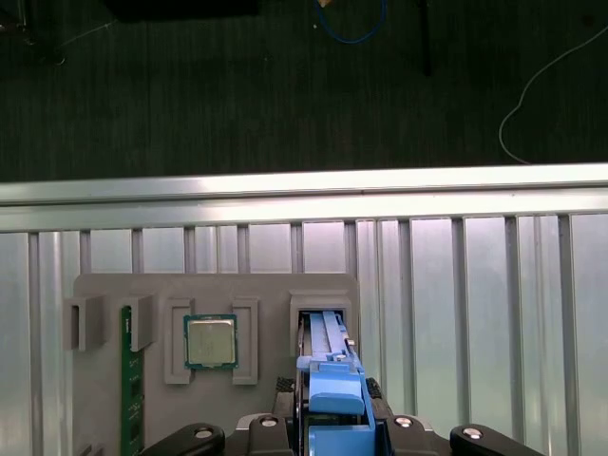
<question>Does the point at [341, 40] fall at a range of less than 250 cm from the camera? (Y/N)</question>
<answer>Y.</answer>
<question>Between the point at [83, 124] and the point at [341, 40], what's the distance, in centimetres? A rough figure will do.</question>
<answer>80 cm.</answer>
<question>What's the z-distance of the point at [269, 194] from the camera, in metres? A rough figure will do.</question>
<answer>0.28 m.</answer>
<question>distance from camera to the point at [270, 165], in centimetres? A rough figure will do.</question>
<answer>110 cm.</answer>
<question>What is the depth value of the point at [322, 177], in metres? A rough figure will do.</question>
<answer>0.28 m.</answer>
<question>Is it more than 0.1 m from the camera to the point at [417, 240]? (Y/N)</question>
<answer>Y.</answer>
